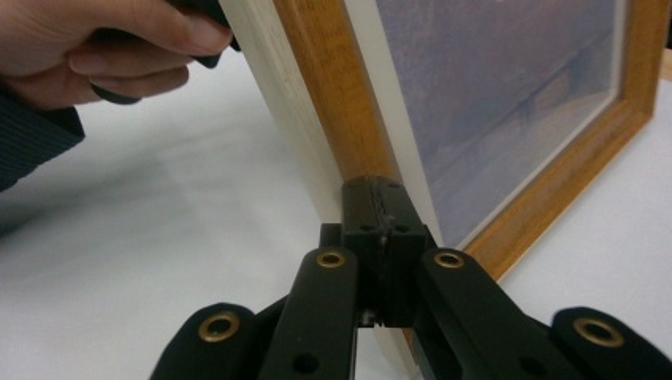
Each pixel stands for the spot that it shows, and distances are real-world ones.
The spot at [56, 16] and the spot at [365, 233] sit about 13.6 centimetres from each other.
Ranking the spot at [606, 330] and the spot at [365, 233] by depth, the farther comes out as the spot at [365, 233].
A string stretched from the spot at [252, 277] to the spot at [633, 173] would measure 25.3 centimetres.
